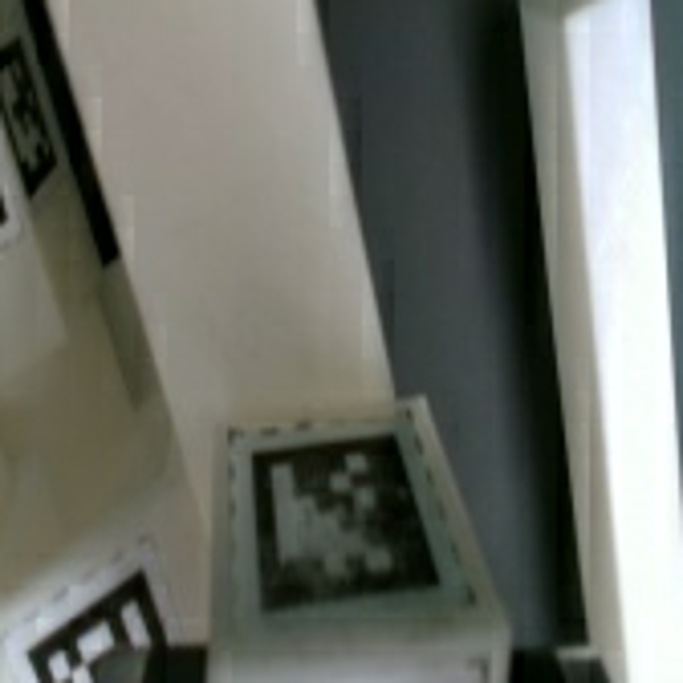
**Question:** is point 607,416 more distant from the lens than point 546,441
Write 1 for yes and 0 for no.
**Answer:** 0

**Question:** How far does point 538,274 lie from the point of view of this shot, in cm? Round it. Just the number.
**Answer:** 21

**Question:** What's the as-the-crow-flies distance from point 652,619 to point 453,445, in cm? Round it. Just the number.
**Answer:** 6

